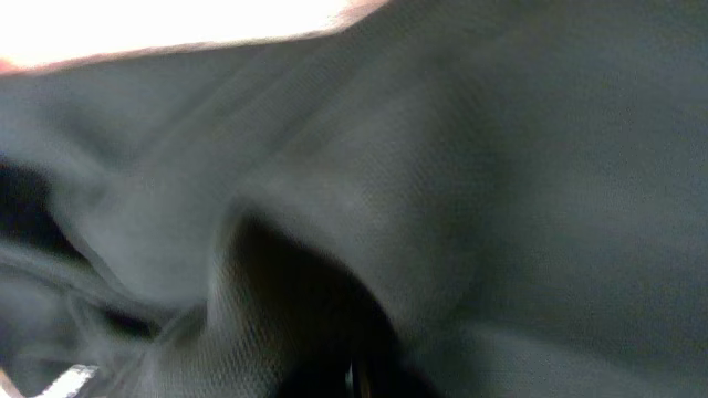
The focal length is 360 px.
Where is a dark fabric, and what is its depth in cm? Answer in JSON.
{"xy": [454, 150], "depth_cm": 8.8}
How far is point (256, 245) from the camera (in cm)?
10.8
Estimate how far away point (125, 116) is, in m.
0.130
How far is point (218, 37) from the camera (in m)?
0.103
